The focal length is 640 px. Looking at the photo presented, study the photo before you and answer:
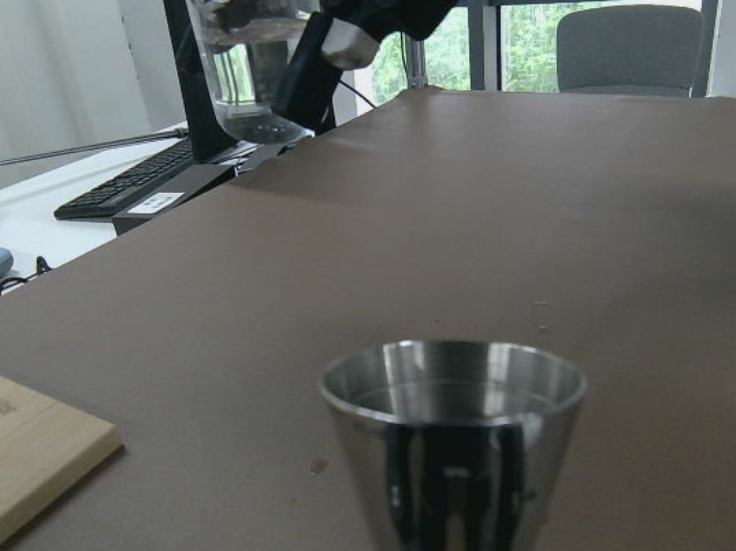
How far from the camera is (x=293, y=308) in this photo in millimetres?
583

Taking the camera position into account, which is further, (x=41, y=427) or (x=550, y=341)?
(x=550, y=341)

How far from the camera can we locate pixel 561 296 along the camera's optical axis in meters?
0.55

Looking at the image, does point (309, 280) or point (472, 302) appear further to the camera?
point (309, 280)

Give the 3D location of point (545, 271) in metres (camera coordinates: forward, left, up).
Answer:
(0.592, -0.167, 0.004)

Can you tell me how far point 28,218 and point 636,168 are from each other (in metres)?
1.02

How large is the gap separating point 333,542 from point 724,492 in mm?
219

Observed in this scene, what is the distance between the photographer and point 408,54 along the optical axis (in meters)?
1.29

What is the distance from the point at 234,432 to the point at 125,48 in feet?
6.97

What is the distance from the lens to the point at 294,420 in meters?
0.45

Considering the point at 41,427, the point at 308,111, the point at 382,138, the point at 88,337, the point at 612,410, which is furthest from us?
the point at 382,138

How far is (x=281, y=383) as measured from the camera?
1.595 feet

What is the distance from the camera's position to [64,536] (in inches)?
15.02

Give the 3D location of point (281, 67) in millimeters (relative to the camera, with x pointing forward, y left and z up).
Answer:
(219, 30, 72)

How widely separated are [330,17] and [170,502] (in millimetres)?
309

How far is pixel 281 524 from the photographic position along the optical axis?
14.55 inches

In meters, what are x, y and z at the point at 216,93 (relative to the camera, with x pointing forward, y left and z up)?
(0.242, 0.057, 0.069)

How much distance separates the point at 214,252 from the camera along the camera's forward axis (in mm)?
710

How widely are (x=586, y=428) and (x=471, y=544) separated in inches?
12.29

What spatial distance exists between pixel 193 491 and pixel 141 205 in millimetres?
665

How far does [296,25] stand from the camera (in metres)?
0.21

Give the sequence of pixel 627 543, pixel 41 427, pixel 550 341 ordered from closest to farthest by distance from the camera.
pixel 627 543 → pixel 41 427 → pixel 550 341

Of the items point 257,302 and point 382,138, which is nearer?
point 257,302
